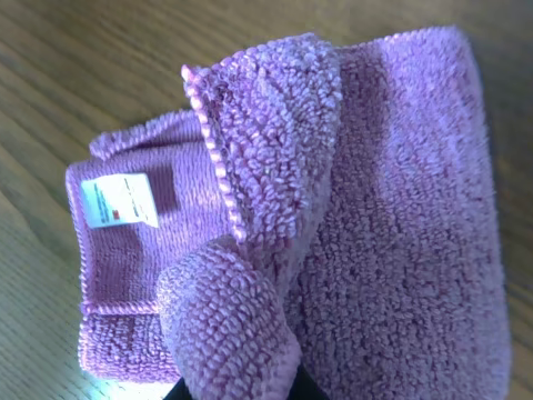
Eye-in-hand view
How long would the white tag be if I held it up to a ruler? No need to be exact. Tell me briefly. Looks like 0.03 m.
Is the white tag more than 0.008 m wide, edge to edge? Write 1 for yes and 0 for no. 1
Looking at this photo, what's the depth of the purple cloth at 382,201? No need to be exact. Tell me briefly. About 0.11 m from the camera.
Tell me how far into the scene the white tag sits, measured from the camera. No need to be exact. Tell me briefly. It's about 0.14 m away.
